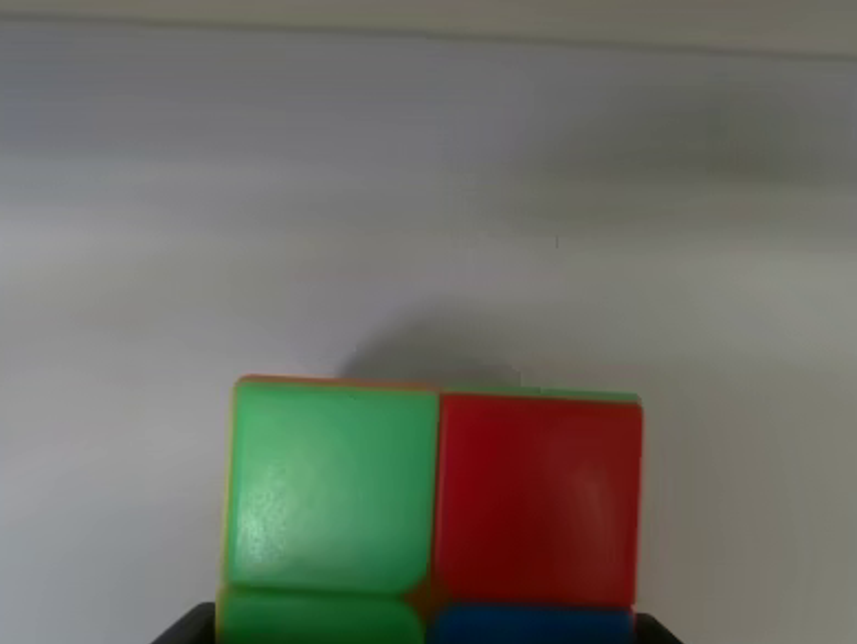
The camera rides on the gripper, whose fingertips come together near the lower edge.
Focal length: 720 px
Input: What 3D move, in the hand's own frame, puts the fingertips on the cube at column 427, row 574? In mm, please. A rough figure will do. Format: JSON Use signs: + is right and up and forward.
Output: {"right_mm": 0, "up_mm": 17, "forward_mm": -9}
